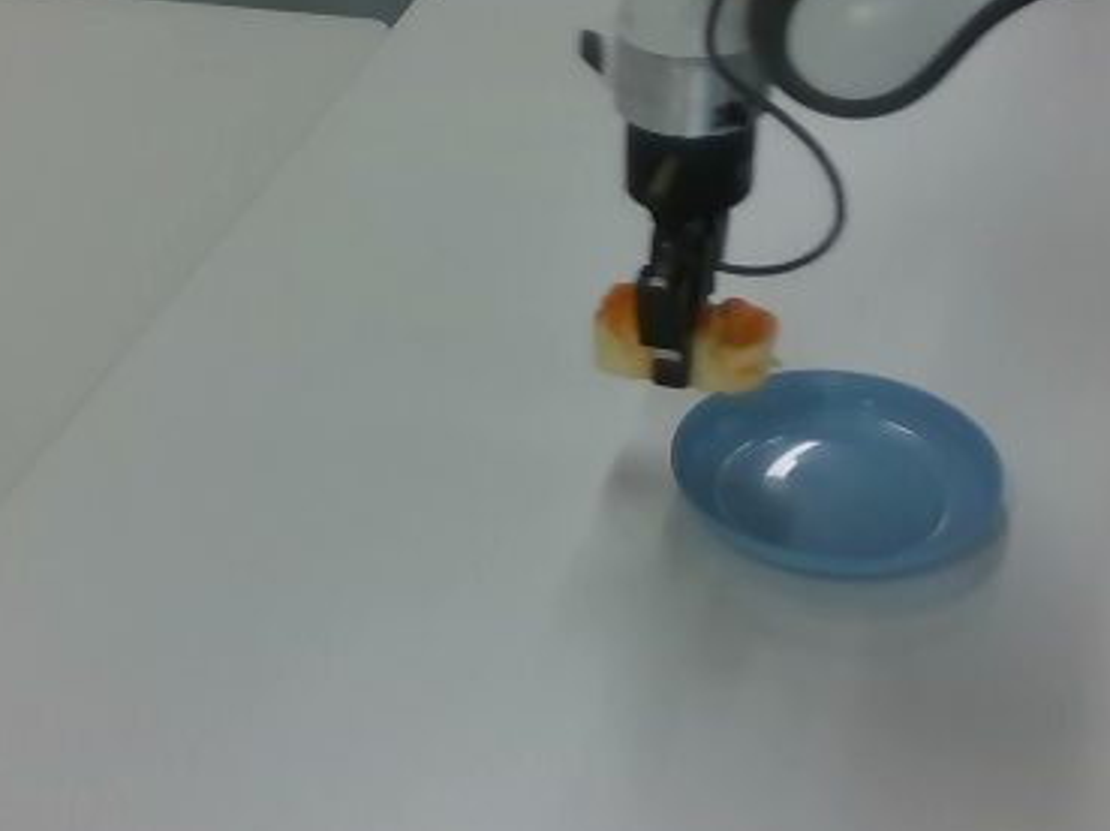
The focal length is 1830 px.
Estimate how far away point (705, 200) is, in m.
1.03
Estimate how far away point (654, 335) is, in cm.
107.7
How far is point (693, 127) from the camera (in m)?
1.00
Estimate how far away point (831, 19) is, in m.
0.85
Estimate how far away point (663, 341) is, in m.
1.07
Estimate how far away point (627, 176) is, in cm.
105.2
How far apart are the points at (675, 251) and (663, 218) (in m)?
0.02
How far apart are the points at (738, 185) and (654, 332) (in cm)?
10.0
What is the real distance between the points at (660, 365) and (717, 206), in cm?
11.6
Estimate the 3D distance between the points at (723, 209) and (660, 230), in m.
0.04
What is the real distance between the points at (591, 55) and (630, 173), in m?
0.07
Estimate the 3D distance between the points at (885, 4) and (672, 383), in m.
0.32
